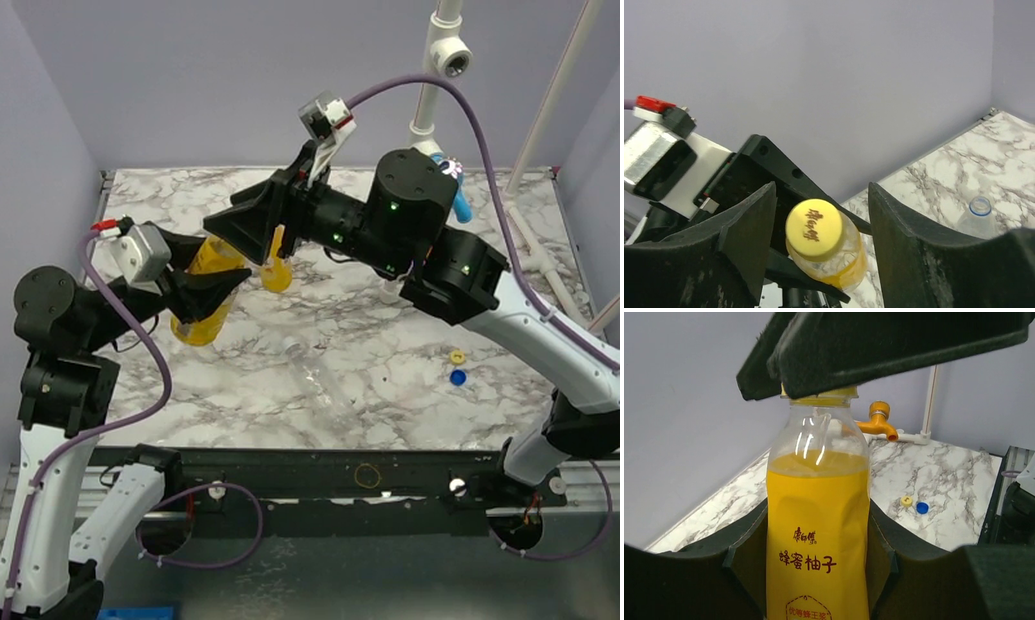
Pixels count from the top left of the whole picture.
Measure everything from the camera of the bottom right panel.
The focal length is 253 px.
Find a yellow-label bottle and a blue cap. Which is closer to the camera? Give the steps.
Yellow-label bottle: at (816, 505), depth ≈ 9.1 cm
Blue cap: at (922, 507), depth ≈ 65.9 cm
Compare the depths: 9.1 < 65.9
Closer to the camera: yellow-label bottle
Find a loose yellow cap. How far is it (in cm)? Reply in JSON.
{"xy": [905, 501], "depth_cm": 67.5}
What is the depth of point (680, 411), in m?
0.642
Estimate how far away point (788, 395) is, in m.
0.070
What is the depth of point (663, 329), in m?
0.559
